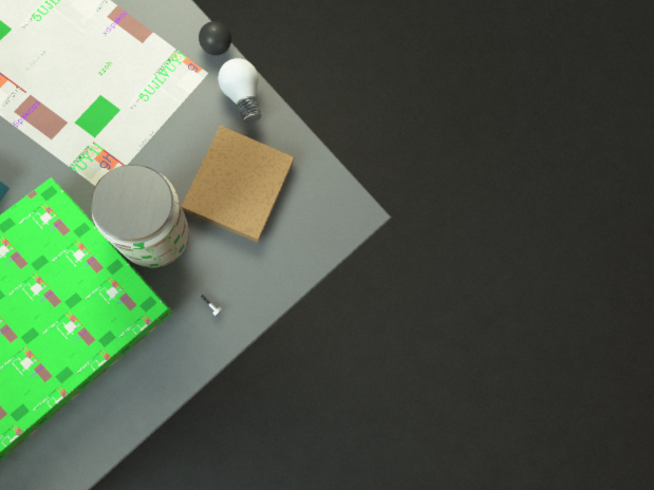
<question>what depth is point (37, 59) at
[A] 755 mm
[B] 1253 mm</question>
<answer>[A] 755 mm</answer>
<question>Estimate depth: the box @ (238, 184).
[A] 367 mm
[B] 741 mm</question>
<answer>[B] 741 mm</answer>
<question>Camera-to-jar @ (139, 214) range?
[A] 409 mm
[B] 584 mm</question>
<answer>[B] 584 mm</answer>
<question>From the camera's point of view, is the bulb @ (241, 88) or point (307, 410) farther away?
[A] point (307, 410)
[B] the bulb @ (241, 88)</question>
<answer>[A] point (307, 410)</answer>
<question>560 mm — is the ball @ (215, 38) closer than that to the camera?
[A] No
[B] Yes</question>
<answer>[A] No</answer>
